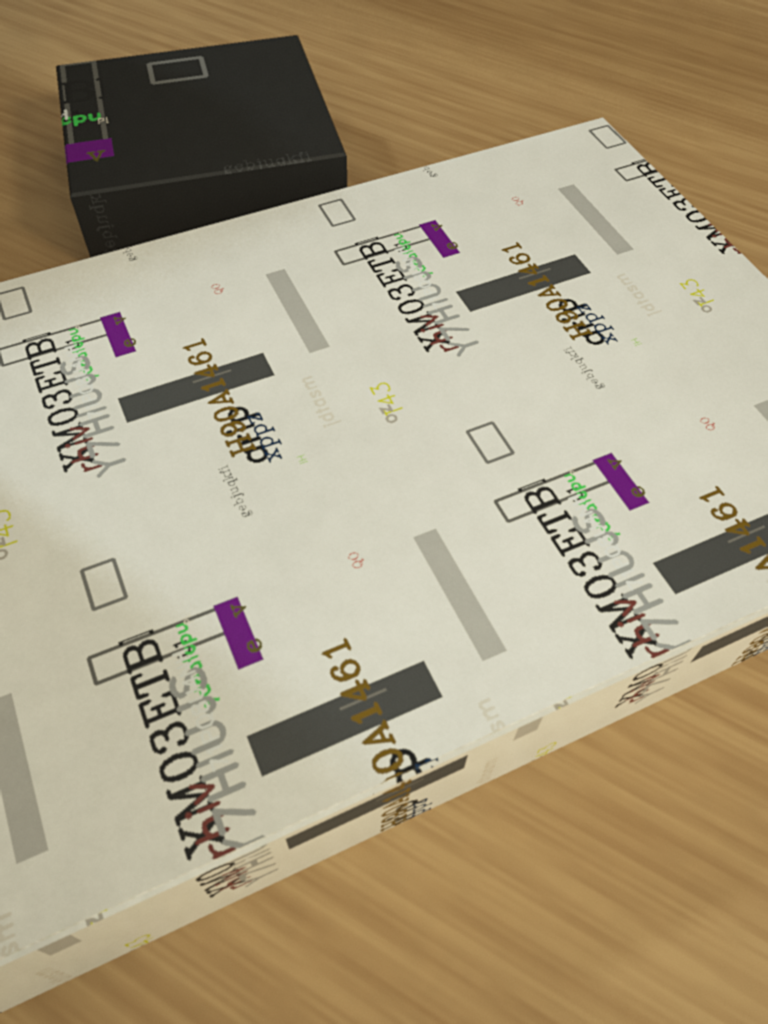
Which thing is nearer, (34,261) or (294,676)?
(294,676)

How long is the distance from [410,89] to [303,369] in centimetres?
18.3

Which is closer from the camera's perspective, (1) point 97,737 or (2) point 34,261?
(1) point 97,737

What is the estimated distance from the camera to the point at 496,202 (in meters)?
0.249

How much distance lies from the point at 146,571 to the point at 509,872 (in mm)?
97

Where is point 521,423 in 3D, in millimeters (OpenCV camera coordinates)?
(32, -21, 204)

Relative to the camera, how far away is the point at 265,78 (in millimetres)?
291

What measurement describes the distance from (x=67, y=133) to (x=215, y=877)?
0.752 ft

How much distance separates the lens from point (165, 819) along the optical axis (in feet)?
0.501

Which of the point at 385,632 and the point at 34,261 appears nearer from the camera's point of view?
the point at 385,632

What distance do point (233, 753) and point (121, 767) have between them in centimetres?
2.0

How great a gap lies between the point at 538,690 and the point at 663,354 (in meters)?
0.097

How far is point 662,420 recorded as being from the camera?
0.205 meters

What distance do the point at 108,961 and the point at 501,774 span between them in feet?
0.286

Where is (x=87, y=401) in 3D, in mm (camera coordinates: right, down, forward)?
(-70, -26, 206)

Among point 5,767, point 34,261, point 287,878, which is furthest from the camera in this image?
point 34,261

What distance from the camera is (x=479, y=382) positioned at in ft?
0.691

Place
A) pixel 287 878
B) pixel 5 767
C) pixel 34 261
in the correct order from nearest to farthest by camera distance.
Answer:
pixel 5 767, pixel 287 878, pixel 34 261

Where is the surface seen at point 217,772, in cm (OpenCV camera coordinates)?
(-3.0, 4.7, 15.7)

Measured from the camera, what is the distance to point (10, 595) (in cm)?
17.7

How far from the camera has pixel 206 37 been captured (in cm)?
35.7

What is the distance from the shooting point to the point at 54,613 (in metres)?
0.175

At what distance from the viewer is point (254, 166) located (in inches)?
10.40
